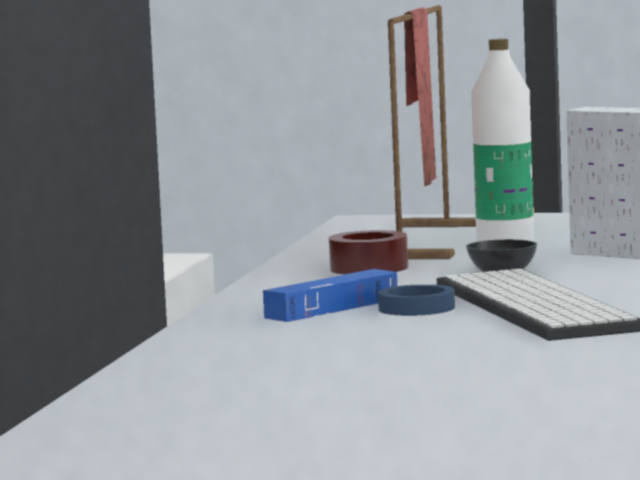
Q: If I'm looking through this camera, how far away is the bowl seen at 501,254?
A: 11.1ft
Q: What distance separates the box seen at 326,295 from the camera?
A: 10.4ft
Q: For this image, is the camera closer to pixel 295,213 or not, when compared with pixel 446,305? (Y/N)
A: N
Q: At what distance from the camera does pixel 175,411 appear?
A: 8.7ft
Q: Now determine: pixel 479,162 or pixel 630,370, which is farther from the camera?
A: Pixel 479,162
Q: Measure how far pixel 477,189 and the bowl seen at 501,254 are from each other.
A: 1.0ft
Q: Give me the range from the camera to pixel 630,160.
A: 11.5ft
